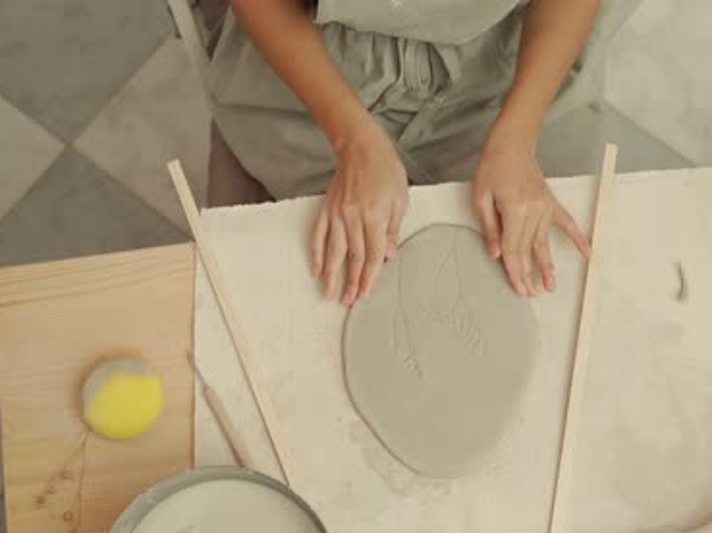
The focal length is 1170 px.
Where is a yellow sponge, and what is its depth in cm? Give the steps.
Pixel: (122, 398)
Edges: (93, 429), (149, 365)
Size in pixels = √((149 - 93)² + (429 - 365)²) = 85 px
Actual size ≈ 8.6 cm
Distance = focal length × actual size / size in pixels = 1170 × 8.6 / 85 = 118.4 cm
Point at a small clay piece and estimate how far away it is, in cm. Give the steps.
Pixel: (440, 352)
Edges: (433, 476), (448, 226)
Size in pixels = √((448 - 433)² + (476 - 226)²) = 250 px
Actual size ≈ 26.4 cm
Distance = focal length × actual size / size in pixels = 1170 × 26.4 / 250 = 123.6 cm
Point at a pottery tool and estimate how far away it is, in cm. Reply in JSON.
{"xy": [577, 373], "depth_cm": 122.6}
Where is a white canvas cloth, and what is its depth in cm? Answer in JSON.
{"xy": [508, 499], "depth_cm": 120.1}
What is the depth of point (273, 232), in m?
1.287
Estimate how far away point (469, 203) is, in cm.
131.1
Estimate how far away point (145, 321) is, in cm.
125.6
